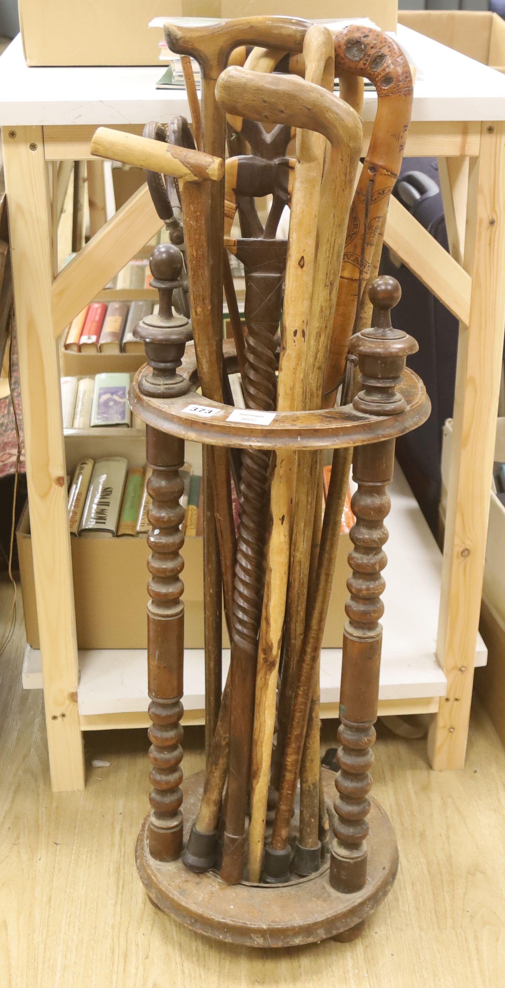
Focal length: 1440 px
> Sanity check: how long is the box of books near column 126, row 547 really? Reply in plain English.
Taking its longest dimension, the box of books near column 126, row 547 measures about 0.46 m.
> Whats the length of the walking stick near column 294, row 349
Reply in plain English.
Measured end to end, the walking stick near column 294, row 349 is approximately 0.83 m.
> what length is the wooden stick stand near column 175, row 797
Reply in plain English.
The true length of the wooden stick stand near column 175, row 797, not its pixel size, is 0.78 m.
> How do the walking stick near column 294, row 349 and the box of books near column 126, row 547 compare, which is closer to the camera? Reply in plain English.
Out of the walking stick near column 294, row 349 and the box of books near column 126, row 547, closest to the camera is the walking stick.
